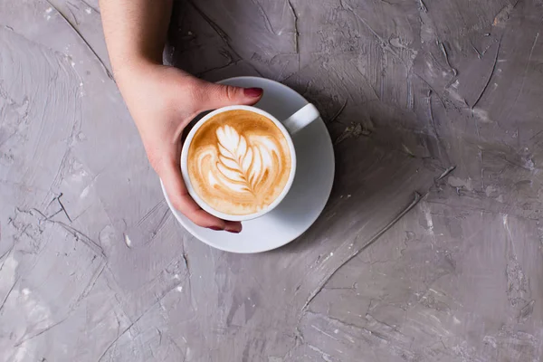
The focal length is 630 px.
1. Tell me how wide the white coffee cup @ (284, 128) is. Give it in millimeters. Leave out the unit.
87
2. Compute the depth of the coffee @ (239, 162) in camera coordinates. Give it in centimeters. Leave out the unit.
49.9
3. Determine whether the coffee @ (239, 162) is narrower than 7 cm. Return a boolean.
False
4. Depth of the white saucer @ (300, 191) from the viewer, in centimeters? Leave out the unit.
54.9
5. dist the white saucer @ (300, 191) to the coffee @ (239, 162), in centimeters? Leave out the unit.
7.5
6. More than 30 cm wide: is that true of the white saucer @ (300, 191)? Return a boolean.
False
